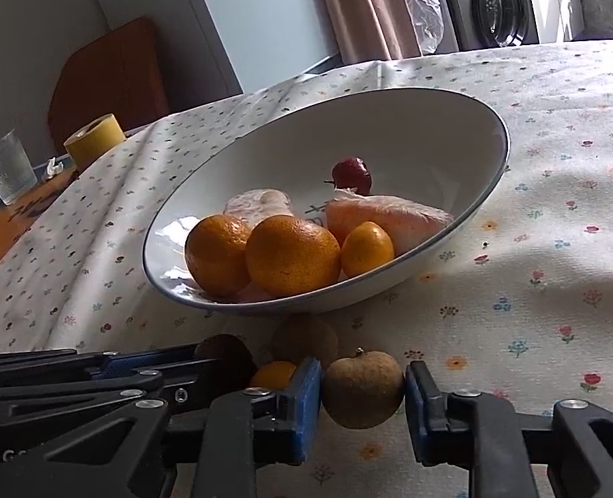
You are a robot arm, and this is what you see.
> Say the depth of the point at (204, 83). Use mm.
1117 millimetres
> From the viewpoint of this shot, is the point at (3, 68) under 800 millimetres away?
no
> Please report the distance between the lens and the white blue-rimmed bowl at (474, 126). Use mm.
255 millimetres
> Nearer to camera: the point at (467, 180), or the point at (512, 36)?
the point at (467, 180)
> The point at (392, 104) is how far from the camera (mm)?
313 millimetres
> Quick one: depth of the point at (309, 13) (mm)?
1143 millimetres
> What's the camera's distance to the point at (204, 477) (mm)?
66 millimetres
> Give the 3D distance separating the white blue-rimmed bowl at (474, 126) and the point at (309, 13). Use mm.
1034 millimetres
